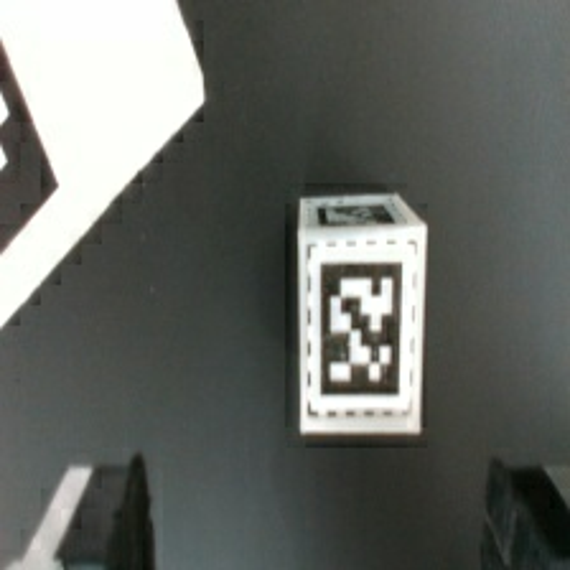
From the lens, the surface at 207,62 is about 12.2 centimetres away.
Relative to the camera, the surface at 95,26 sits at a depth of 12.2 centimetres.
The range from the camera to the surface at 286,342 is 13.3 centimetres.
